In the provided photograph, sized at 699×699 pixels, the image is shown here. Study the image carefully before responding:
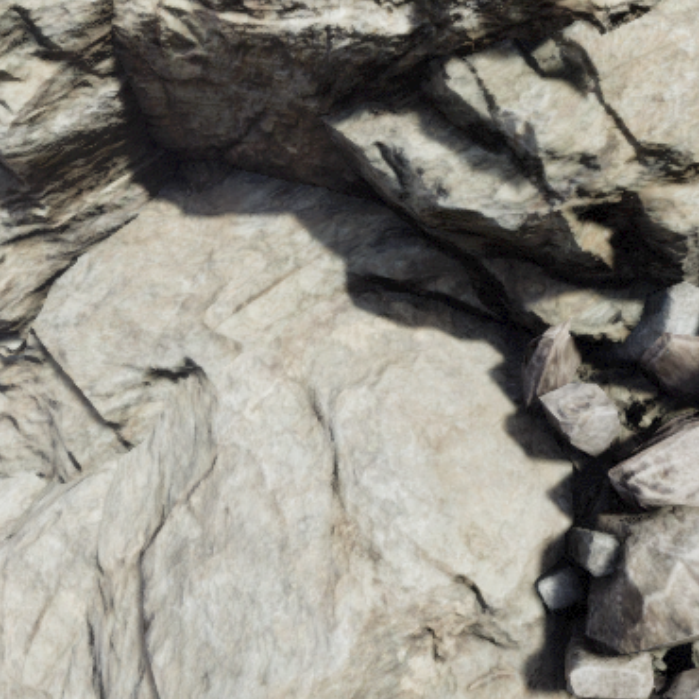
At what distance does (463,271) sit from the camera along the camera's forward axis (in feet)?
19.7

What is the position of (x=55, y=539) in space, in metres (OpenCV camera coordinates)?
(-3.13, 2.03, 7.22)

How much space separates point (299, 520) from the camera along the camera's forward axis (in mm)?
5397

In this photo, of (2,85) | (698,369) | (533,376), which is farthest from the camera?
(2,85)

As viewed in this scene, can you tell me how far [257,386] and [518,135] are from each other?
3526mm

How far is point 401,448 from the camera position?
5396mm

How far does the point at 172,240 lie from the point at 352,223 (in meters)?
2.11

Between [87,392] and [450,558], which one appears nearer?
[450,558]

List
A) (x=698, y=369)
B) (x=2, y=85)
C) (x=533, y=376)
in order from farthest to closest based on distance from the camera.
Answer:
(x=2, y=85) > (x=533, y=376) > (x=698, y=369)

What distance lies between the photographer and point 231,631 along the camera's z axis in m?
5.16

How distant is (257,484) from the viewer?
5.80 m

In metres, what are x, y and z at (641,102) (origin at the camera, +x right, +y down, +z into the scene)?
(2.08, -1.76, 3.97)

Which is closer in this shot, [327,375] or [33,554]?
[327,375]

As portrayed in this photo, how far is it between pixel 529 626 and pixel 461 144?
3862mm

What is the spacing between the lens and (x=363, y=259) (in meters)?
6.39

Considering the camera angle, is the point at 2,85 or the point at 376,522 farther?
the point at 2,85

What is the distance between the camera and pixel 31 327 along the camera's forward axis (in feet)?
24.9

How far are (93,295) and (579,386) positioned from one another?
5.41 metres

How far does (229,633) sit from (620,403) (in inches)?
146

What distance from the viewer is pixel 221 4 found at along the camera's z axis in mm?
4729

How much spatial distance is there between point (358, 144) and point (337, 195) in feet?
4.10

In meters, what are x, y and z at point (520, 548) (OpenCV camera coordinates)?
(1.41, 1.60, 4.87)

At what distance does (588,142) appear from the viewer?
4.03 m
